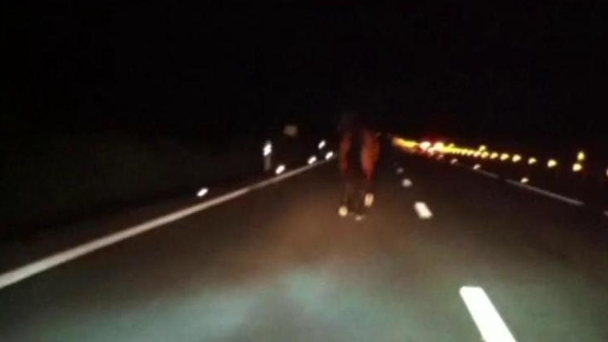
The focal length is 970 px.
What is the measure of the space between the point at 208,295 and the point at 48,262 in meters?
3.22

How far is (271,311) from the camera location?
9201mm

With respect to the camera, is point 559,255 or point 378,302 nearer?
point 378,302

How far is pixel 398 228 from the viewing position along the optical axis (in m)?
17.2

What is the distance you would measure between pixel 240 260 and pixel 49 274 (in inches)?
103

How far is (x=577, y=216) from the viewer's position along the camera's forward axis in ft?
67.7

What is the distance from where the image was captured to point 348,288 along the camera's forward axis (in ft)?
34.8

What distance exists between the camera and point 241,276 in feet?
37.7

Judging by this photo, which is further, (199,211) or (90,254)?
(199,211)

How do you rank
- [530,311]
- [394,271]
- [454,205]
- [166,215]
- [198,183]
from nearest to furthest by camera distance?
[530,311]
[394,271]
[166,215]
[454,205]
[198,183]

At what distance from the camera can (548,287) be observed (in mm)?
10827

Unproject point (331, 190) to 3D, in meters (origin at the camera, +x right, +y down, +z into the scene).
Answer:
(0.82, 0.58, 28.77)

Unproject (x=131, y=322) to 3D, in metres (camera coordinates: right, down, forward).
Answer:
(-1.54, 1.35, 8.70)

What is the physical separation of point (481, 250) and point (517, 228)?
3835 millimetres

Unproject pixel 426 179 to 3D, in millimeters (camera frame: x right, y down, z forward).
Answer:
(4597, 309, 36496)

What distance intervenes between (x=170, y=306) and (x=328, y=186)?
2178 cm

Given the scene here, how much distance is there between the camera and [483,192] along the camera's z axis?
29.0m

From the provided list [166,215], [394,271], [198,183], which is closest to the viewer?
[394,271]

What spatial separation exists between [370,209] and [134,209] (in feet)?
16.5

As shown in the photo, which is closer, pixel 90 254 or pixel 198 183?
pixel 90 254

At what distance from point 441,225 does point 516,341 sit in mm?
10105

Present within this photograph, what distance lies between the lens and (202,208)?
2153 centimetres

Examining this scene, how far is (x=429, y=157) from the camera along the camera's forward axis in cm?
7369
